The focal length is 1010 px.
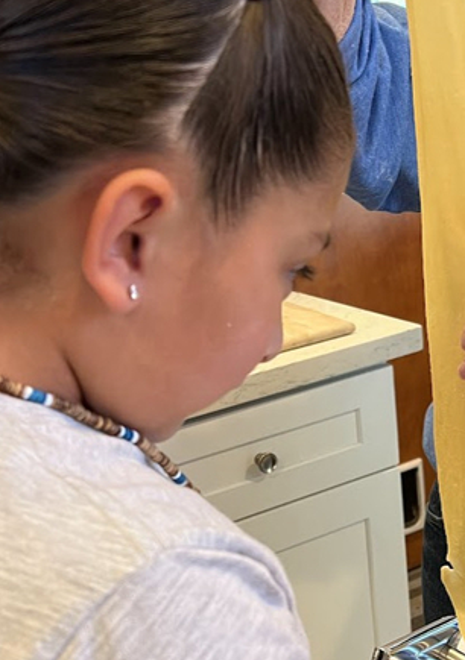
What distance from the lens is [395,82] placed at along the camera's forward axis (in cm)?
91

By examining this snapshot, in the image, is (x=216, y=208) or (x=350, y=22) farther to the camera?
(x=350, y=22)

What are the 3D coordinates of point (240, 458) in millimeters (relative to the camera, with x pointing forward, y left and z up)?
(1502, -12, -193)

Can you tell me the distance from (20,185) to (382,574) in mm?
1417

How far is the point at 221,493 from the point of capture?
4.91 feet

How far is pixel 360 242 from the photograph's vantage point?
221cm

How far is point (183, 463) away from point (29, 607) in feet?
3.63

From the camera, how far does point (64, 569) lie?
35 cm

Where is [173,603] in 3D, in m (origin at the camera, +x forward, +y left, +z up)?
(0.34, 0.02, -0.09)

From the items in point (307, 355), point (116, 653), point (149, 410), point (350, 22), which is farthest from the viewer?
point (307, 355)

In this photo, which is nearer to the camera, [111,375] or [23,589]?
[23,589]

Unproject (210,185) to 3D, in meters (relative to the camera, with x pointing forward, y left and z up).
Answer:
(0.44, 0.01, 0.06)

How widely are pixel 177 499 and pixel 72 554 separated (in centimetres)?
5

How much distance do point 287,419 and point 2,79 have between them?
1141mm

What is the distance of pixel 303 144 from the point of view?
1.55 ft

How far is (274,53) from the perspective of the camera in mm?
458

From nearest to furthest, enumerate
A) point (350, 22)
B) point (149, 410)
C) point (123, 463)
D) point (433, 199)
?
point (123, 463)
point (149, 410)
point (433, 199)
point (350, 22)

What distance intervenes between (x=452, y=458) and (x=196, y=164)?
337 mm

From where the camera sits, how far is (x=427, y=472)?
2406mm

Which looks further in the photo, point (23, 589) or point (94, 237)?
point (94, 237)

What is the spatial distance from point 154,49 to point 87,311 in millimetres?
110

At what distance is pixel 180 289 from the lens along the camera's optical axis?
446mm

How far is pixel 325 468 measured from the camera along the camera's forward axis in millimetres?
1590
